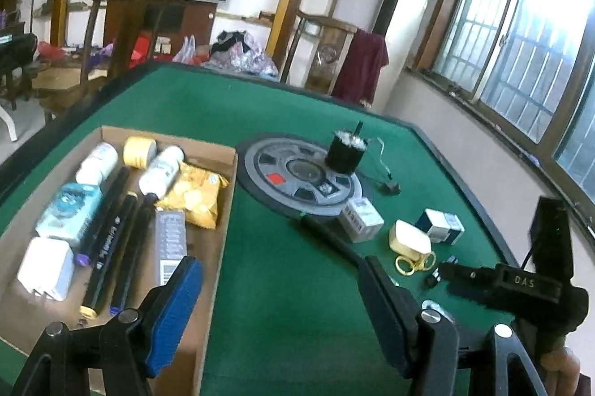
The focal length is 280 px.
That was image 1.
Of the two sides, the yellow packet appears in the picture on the left.
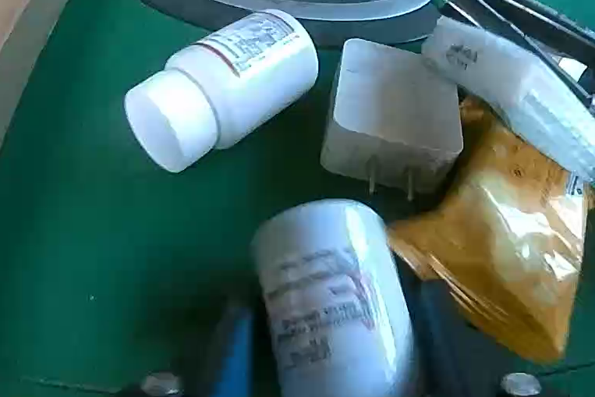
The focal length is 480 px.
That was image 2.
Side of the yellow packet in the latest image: right.
